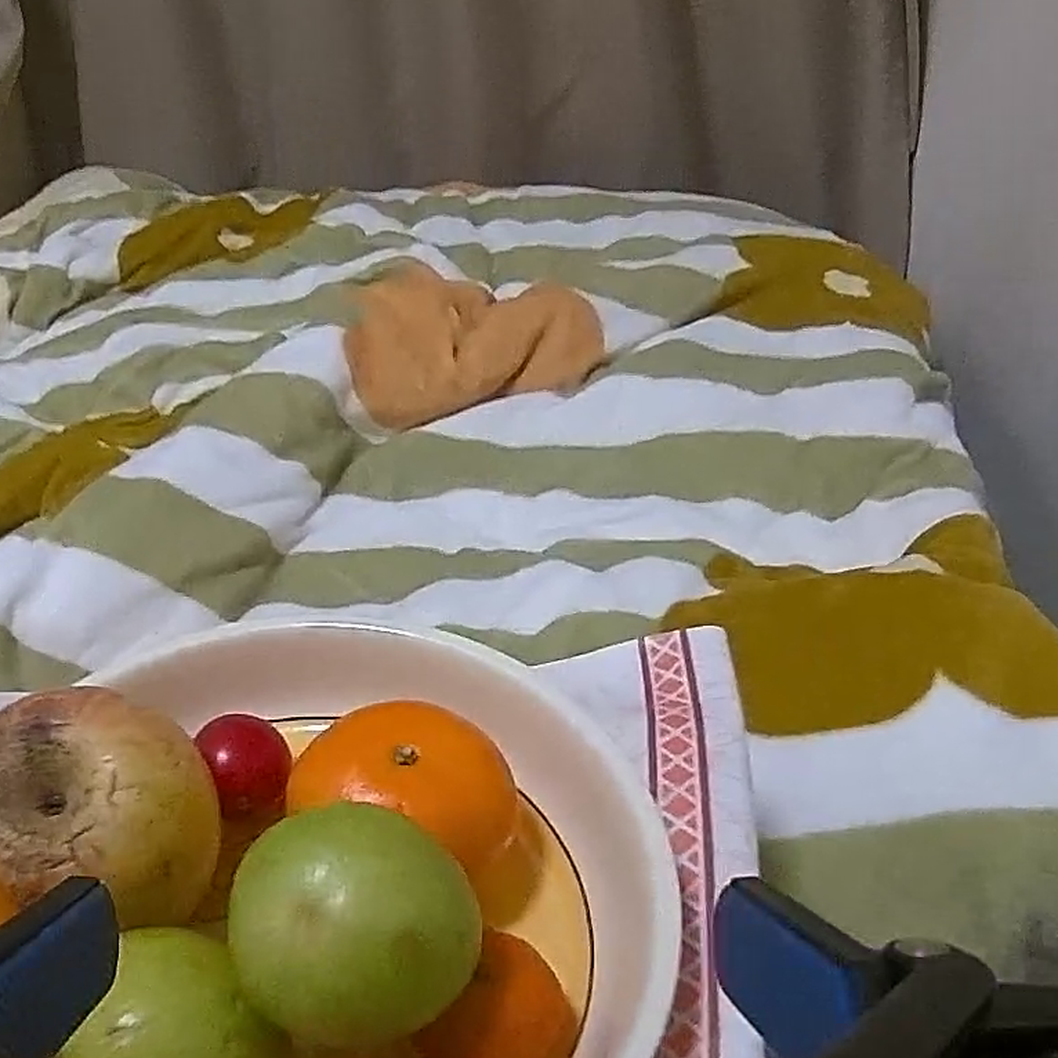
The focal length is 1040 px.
<question>depth from camera for the green apple located at x=351, y=921
Give it in mm.</question>
<answer>195</answer>
<question>Would you mind estimating how wide the green apple located at x=351, y=921 is? Give it in mm.</question>
<answer>51</answer>
<question>how far is it the bowl located at x=282, y=673 to the small orange fruit located at x=420, y=760
Give it in mm.</question>
<answer>78</answer>
